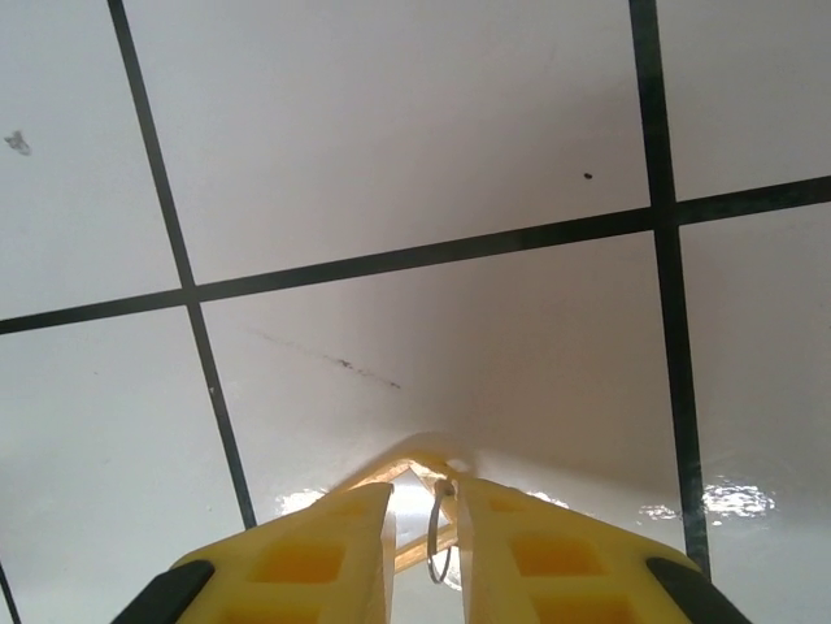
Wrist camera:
**Would the fingertips go beyond being level with the white tile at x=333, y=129 if the gripper moved 6.3 cm the way it points?**
Yes.

**Hey, are your fingertips off to the left of the white tile?**
No.

